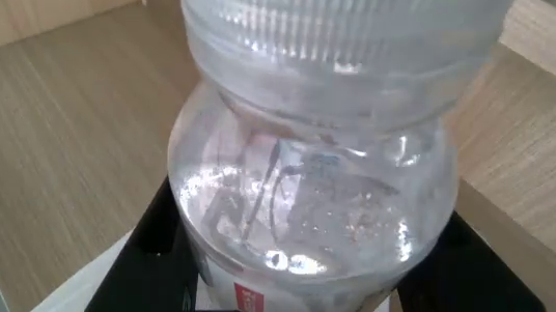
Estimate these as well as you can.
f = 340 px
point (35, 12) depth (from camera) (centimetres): 39.0
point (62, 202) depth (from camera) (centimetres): 26.9
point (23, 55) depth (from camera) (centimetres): 35.4
